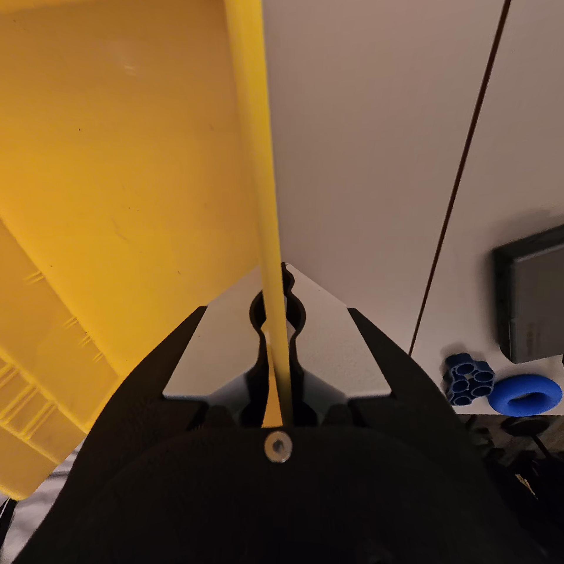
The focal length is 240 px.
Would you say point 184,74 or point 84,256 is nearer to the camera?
point 184,74

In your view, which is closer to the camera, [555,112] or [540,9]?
[540,9]

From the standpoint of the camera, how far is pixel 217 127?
131 mm

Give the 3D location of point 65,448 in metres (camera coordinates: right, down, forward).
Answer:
(-0.185, 0.142, 0.202)

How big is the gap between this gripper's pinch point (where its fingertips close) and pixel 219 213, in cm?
5.1

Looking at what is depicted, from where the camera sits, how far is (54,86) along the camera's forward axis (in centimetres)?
12.6

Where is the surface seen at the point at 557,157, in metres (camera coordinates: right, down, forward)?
(0.169, -0.076, 0.145)

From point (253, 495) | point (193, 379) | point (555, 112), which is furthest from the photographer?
point (555, 112)

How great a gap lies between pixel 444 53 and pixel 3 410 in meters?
0.343

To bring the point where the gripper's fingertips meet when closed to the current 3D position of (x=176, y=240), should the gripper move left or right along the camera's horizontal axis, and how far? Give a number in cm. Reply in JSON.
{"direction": "left", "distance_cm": 7.3}

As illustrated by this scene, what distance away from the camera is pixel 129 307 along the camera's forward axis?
205 millimetres

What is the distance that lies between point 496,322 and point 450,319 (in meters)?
0.044

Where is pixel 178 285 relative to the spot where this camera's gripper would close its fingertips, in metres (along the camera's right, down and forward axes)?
(-0.081, 0.016, 0.036)

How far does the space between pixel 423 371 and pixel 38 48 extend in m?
0.223

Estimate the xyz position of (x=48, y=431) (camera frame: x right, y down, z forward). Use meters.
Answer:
(-0.187, 0.119, 0.189)

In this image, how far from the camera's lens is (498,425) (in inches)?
60.15

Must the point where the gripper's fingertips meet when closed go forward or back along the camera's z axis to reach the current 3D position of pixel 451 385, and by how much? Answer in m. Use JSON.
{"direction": "forward", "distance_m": 0.112}

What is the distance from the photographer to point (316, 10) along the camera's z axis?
0.360 ft

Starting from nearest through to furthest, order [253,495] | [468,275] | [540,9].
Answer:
[253,495] → [540,9] → [468,275]

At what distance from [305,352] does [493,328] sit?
0.832ft

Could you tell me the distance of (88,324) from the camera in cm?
21.6

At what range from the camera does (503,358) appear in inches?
10.03

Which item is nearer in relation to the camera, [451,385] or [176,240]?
[176,240]

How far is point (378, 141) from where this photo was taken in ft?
0.467

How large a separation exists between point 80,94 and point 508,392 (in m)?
0.448

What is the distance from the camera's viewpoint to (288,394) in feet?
0.286

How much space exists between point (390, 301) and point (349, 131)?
0.453 ft
